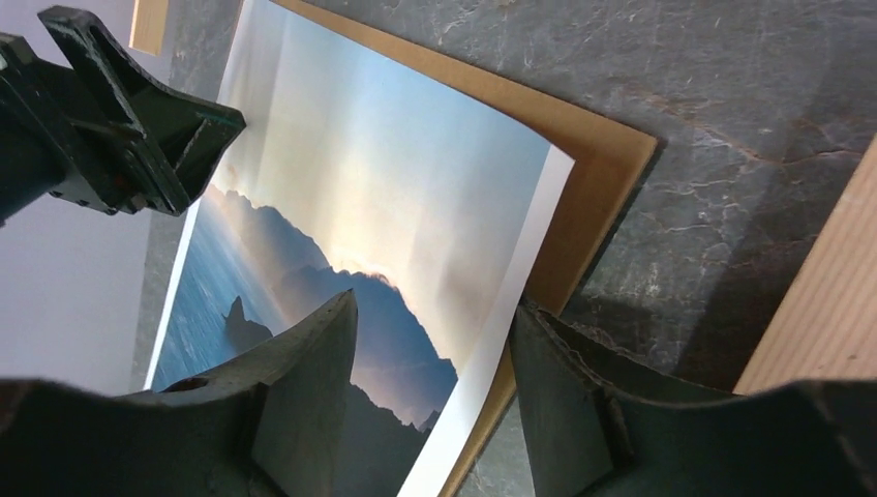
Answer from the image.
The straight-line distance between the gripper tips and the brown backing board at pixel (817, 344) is 0.101 meters.
